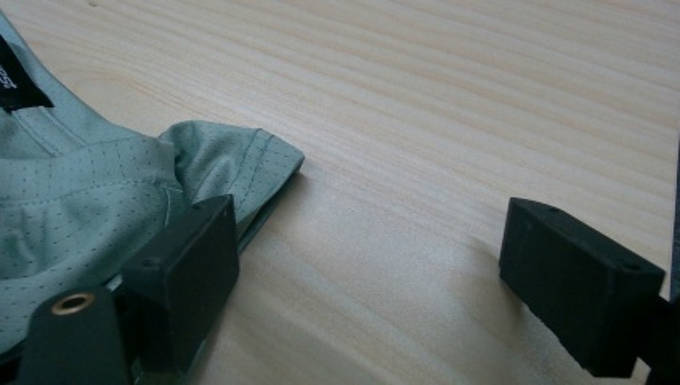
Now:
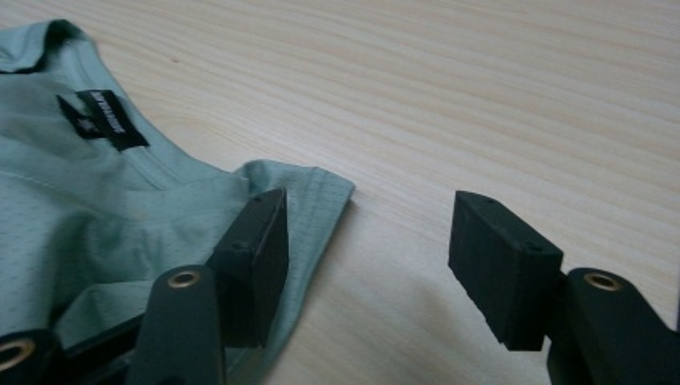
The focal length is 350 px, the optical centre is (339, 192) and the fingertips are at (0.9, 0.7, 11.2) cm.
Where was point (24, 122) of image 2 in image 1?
out of view
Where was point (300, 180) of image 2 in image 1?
[238, 143]
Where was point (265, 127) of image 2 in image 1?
[201, 84]
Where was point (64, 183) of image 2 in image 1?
out of view
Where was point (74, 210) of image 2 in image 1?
out of view
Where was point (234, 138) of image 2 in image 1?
[162, 97]
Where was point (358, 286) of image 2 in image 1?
[311, 273]
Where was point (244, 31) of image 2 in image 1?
out of view
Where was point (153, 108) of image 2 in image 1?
[61, 60]
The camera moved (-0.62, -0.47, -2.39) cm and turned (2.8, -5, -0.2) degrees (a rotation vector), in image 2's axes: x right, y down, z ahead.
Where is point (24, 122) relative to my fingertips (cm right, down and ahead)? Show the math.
In image 1: out of view, so can't triangulate
Depth ~ 13.3 cm
Right of the camera = (x - centre x) * depth / focal length = (24 - 339) * 13.3 / 350 = -12.0 cm
Down from the camera = (y - centre y) * depth / focal length = (122 - 192) * 13.3 / 350 = -2.7 cm
Offset = (right, down, depth) - fingertips = (-12.0, -2.7, 13.3) - (0.9, 0.7, 11.2) = (-12.9, -3.4, 2.1) cm
If I closed now, would that point be between the fingertips? no
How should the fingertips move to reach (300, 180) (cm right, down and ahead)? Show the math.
In image 1: (238, 143)
Lens distortion: small
With the camera's turn undone = (238, 143) rotated by (-2.8, 5, 0.2) degrees = (271, 161)
Disparity in x = 271 - 300 = -29 px
Pixels from centre = 271 - 339 = -68 px
Depth = (focal length * move right - pixels from centre * move ahead) / disparity = (350 * (-0.62) - (-68) * (-2.39)) / (-29) = (-217 - 162.52) / (-29) = -379.52 / (-29) = 13.1 cm
Right of the camera = (x - centre x) * depth / focal length = (300 - 339) * 13.1 / 350 = -1.5 cm
Down from the camera = (y - centre y) * depth / focal length = (180 - 192) * 13.1 / 350 = -0.4 cm
Offset = (right, down, depth) - fingertips = (-1.5, -0.4, 13.1) - (0.9, 0.7, 11.2) = (-2.4, -1.1, 1.9) cm
If I closed now, would that point be between the fingertips? no
